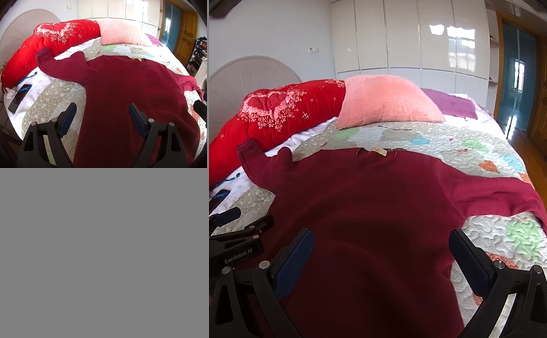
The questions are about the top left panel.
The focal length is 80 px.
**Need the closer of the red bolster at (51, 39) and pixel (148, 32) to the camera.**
The red bolster at (51, 39) is closest.

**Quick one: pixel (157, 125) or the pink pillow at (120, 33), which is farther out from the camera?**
It's the pink pillow at (120, 33).

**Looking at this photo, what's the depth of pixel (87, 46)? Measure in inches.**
The camera is 18.8 inches from pixel (87, 46).

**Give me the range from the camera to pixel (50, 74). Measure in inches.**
10.7 inches, roughly.

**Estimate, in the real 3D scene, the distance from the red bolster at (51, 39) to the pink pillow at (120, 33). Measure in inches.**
Just about 16.2 inches.

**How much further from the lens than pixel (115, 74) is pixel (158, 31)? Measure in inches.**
by 52.9 inches

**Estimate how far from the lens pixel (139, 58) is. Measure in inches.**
13.1 inches from the camera.

